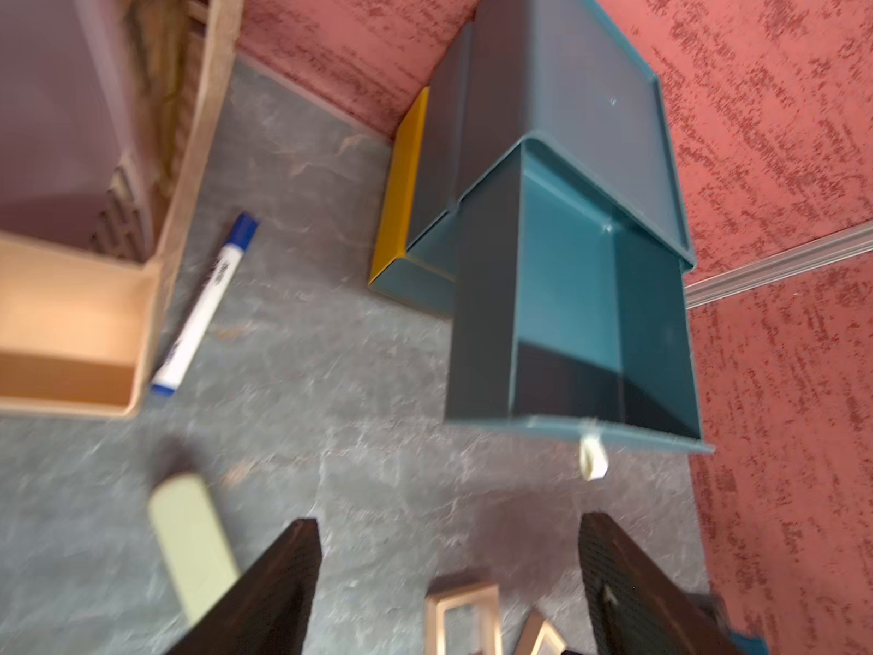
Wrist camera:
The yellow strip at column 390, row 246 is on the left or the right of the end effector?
left
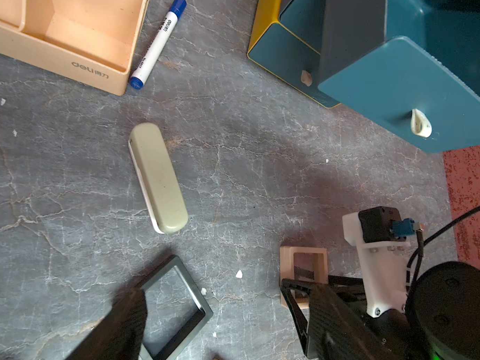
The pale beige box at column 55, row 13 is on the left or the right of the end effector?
left
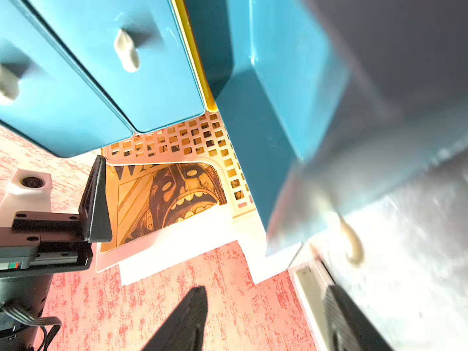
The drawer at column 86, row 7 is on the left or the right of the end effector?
left
